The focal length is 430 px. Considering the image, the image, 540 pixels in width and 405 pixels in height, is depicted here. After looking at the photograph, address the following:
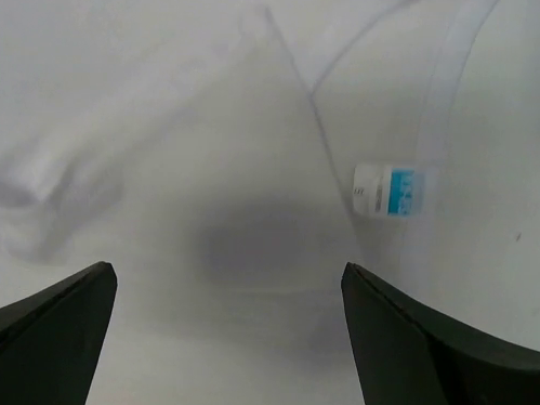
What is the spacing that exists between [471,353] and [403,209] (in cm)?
13.5

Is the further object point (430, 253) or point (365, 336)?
point (430, 253)

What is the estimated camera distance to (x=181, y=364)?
0.242m

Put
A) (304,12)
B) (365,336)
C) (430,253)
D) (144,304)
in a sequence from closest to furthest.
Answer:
(365,336)
(304,12)
(430,253)
(144,304)

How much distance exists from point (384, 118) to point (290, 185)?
0.170 feet

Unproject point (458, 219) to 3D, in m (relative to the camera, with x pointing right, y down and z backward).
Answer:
(0.088, 0.008, -0.203)

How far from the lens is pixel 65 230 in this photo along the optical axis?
22.3cm

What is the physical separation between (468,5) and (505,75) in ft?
0.107

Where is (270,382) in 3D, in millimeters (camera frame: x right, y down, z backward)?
(0, 105, -241)

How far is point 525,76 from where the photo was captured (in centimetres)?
18.4

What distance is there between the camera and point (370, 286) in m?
0.121

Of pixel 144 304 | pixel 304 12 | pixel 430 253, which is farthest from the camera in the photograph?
pixel 144 304

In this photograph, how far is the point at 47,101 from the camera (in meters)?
0.203

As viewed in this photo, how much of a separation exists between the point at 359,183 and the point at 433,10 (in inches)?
3.02

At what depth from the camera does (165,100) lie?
0.650 ft

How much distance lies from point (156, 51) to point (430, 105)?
4.86 inches

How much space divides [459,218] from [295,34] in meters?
0.112

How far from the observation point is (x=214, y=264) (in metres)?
0.221

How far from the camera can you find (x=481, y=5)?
6.98 inches

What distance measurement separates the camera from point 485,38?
0.181m

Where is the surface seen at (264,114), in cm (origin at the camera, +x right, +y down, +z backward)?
(-0.3, -4.0, -19.6)

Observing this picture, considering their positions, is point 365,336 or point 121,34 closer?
point 365,336

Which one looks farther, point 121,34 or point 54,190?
point 54,190
